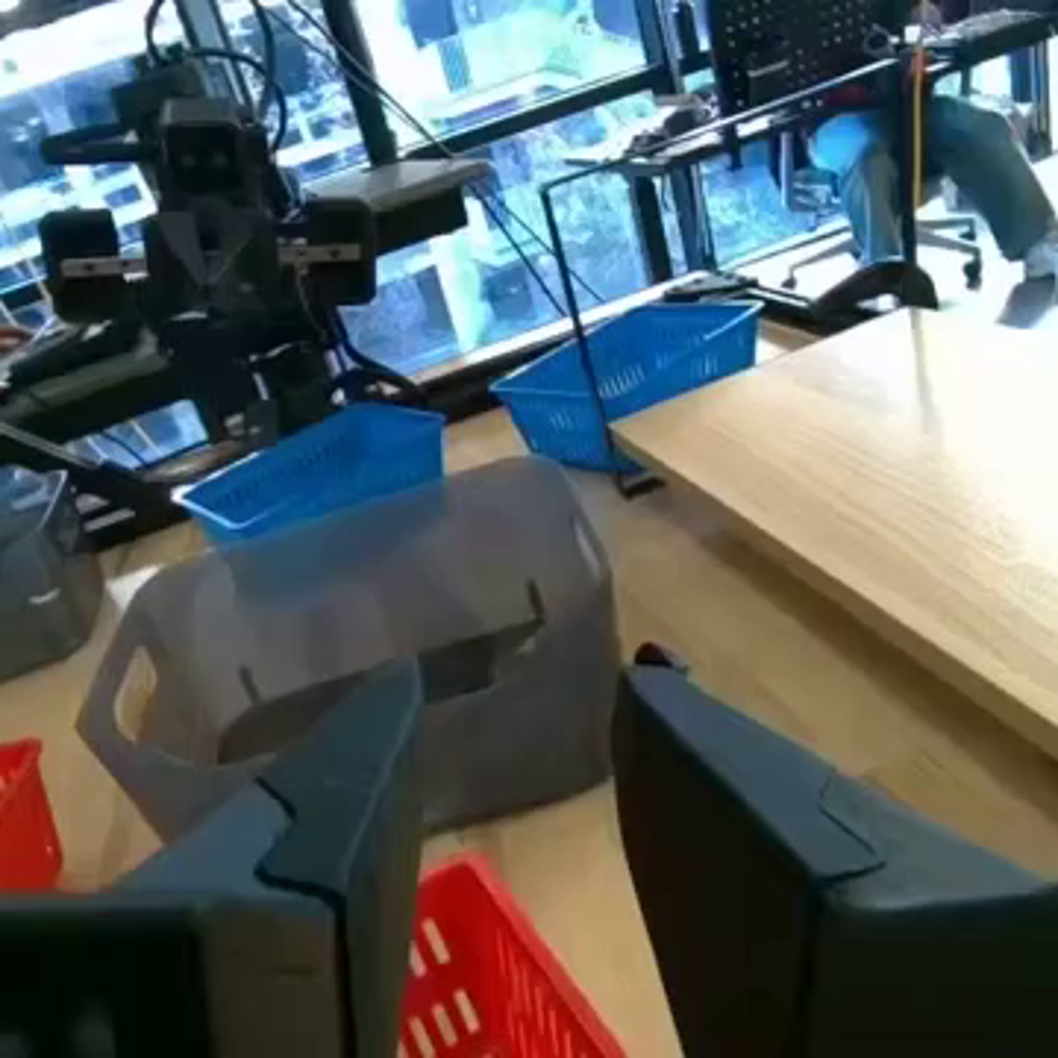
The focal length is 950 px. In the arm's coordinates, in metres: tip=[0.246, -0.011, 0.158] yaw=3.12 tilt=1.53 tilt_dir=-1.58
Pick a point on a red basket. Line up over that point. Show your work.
Red basket: at (504, 956)
Spot straight below the gripper: below the image
Error right in the image ≈ -0.031 m
Error up in the image ≈ 0.081 m
Image right, in the arm's axes = (cos(yaw), sin(yaw)) = (cos(3.12), sin(3.12)) = (-1.000, 0.022)
Image up, in the arm's axes = (-sin(yaw), cos(yaw)) = (-0.022, -1.000)
Move = error right * image right + error up * image up = -0.031 * (-1.000, 0.022) + 0.081 * (-0.022, -1.000) = (0.029, -0.082) m
Target = tip + move = (0.246, -0.011) + (0.029, -0.082) = (0.275, -0.093) m
Length of the move = sqrt(0.029^2 + (-0.082)^2) = 0.087 m
Lined up before moving (within 0.02 m)? 0.087 >= 0.02, so no
